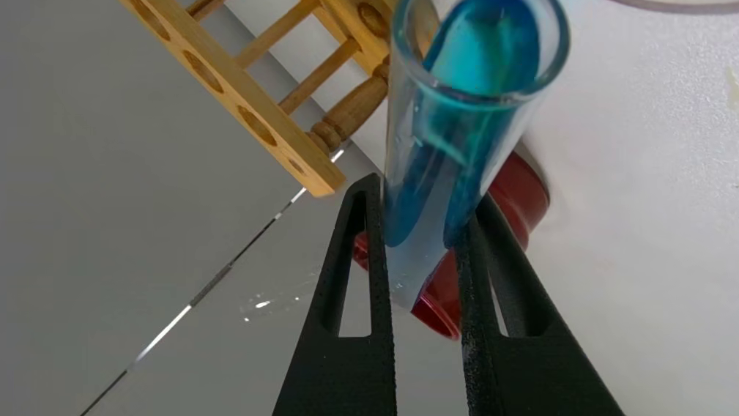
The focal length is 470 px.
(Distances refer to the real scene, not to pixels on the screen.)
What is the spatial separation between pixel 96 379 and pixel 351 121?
12.66 inches

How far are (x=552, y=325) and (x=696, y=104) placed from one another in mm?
110

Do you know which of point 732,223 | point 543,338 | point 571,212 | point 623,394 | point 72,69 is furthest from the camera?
point 623,394

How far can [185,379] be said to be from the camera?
397 mm

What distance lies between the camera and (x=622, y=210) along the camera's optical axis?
21.7cm

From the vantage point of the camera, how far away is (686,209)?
185 mm

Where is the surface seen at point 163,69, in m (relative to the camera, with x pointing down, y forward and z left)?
(-0.111, 0.382, 0.166)

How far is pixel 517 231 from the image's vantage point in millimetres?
238

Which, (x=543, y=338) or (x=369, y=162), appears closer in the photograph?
(x=543, y=338)

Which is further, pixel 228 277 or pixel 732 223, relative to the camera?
pixel 228 277

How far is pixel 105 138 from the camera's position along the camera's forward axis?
14.67 inches

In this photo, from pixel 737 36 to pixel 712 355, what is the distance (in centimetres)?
20.9

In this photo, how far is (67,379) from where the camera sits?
37.2 cm

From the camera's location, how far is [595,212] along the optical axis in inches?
9.21

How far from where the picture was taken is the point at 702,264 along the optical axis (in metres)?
0.203

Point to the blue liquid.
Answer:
(477, 51)

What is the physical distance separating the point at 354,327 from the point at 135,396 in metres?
0.189

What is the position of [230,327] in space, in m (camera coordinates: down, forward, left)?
(0.102, 0.405, 0.119)
